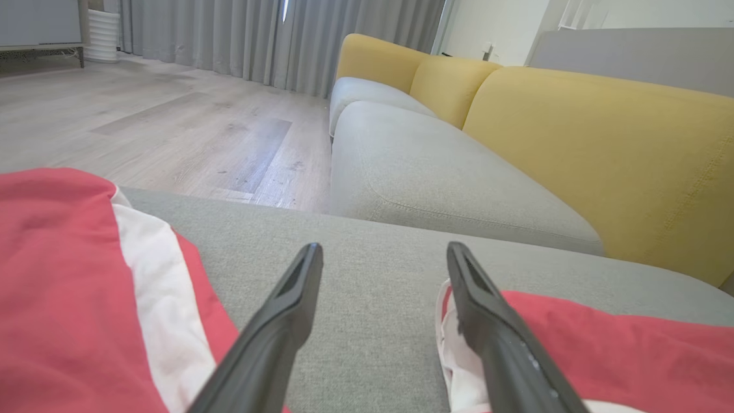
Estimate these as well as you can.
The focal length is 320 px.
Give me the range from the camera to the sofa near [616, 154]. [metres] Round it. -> approximately 0.73 metres
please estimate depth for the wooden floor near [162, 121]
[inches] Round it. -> approximately 64 inches
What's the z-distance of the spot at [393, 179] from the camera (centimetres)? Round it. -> approximately 62 centimetres
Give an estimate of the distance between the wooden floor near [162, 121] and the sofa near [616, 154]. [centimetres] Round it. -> approximately 187 centimetres
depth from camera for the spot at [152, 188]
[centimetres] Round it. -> approximately 104 centimetres
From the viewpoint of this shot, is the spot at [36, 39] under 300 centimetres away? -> yes
